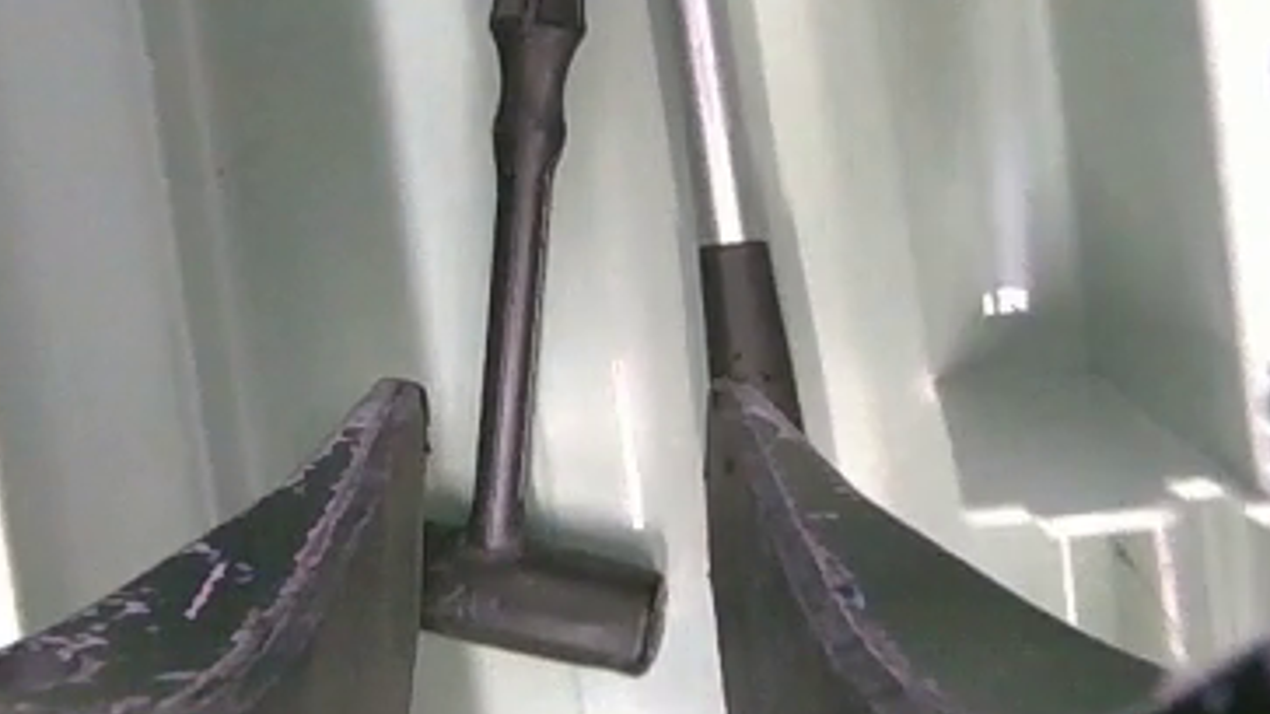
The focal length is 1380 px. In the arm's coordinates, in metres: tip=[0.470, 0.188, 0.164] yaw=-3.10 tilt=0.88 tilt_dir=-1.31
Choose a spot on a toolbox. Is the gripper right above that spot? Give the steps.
Toolbox: pixel (267, 26)
Going straight down, the gripper lands at: (752, 333)
Error right in the image ~ -0.108 m
Error up in the image ~ 0.068 m
Image right, in the arm's axes = (cos(yaw), sin(yaw)) = (cos(-3.10), sin(-3.10)) = (-0.999, -0.042)
Image up, in the arm's axes = (-sin(yaw), cos(yaw)) = (0.042, -0.999)
Move = error right * image right + error up * image up = -0.108 * (-0.999, -0.042) + 0.068 * (0.042, -0.999) = (0.111, -0.063) m
Target = tip + move = (0.470, 0.188) + (0.111, -0.063) = (0.581, 0.125) m
Distance to move = sqrt(0.111**2 + (-0.063)**2) = 0.128 m
Lined up (within 0.02 m)? 0.128 >= 0.02, so no
